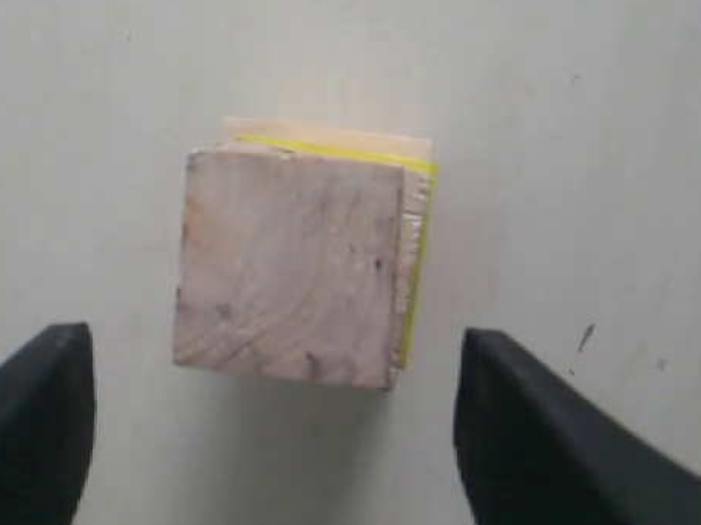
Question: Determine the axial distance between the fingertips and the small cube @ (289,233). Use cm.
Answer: 2.2cm

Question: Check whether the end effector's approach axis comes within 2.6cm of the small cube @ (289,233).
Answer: yes

